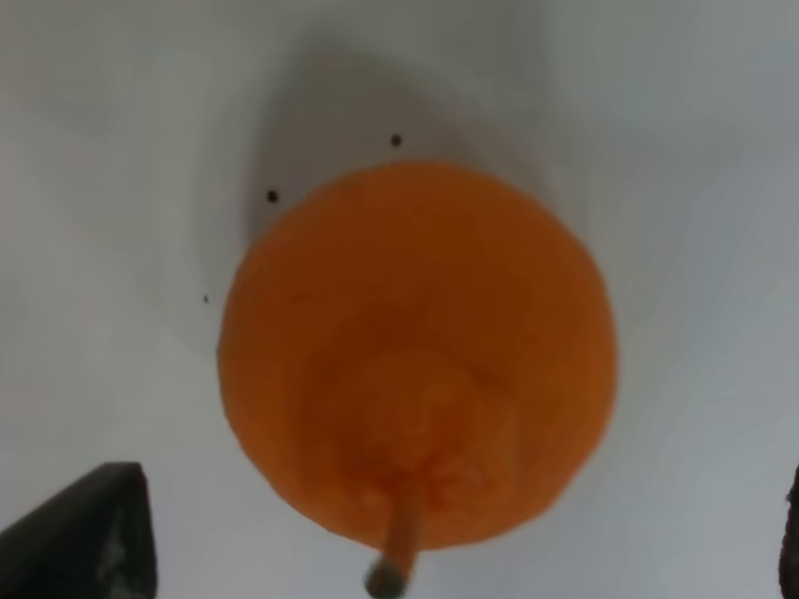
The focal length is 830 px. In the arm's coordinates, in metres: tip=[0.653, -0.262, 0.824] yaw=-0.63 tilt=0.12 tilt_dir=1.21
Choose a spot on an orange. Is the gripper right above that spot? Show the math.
Orange: at (418, 354)
Going straight down, the gripper lands at: (467, 467)
Gap right in the picture: about -0.008 m
Gap up in the picture: about 0.016 m
Picture right, in the arm's axes = (cos(yaw), sin(yaw)) = (cos(-0.63), sin(-0.63)) = (0.808, -0.589)
Picture up, in the arm's axes = (-sin(yaw), cos(yaw)) = (0.589, 0.808)
Move = gap right * picture right + gap up * picture up = -0.008 * (0.808, -0.589) + 0.016 * (0.589, 0.808) = (0.003, 0.018) m
Target = tip + move = (0.653, -0.262) + (0.003, 0.018) = (0.656, -0.244) m
Distance to move = sqrt(0.003^2 + 0.018^2) = 0.018 m
Lined up (within 0.02 m)? 0.018 < 0.02, so yes
